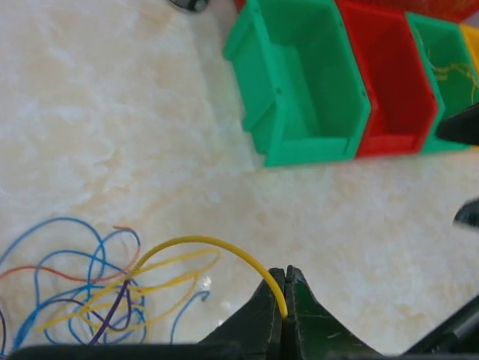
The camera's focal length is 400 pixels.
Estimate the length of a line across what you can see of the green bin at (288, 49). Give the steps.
Physical span: about 13.1 cm
Edge pixels: (240, 87), (353, 58)
Apparent span = sqrt((353 - 240)^2 + (87 - 58)^2) = 117 px
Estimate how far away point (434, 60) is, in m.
0.61
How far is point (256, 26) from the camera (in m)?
0.38
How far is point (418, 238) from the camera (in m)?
0.53
